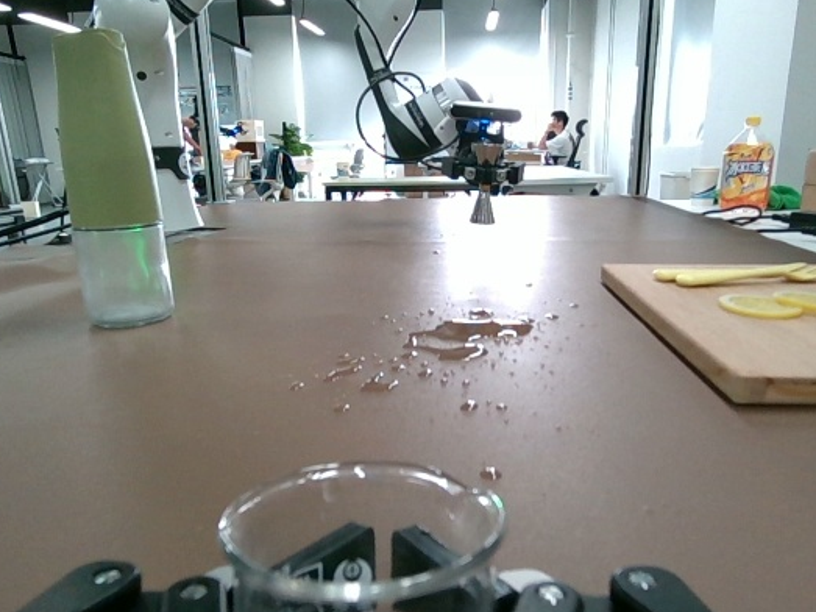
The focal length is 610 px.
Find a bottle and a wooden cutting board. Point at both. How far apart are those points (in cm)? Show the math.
Bottle: at (746, 169), depth: about 131.8 cm
Wooden cutting board: at (805, 359), depth: about 35.4 cm
Difference across the image: about 59.1 cm
Depth difference = 131.8 - 35.4 = 96.4 cm
Straight-line distance = sqrt(difference across the image^2 + depth difference^2) = sqrt(59.1^2 + 96.4^2) = 113.1 cm
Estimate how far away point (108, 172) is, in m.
0.480
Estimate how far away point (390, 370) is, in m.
0.402
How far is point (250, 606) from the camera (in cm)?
10.5
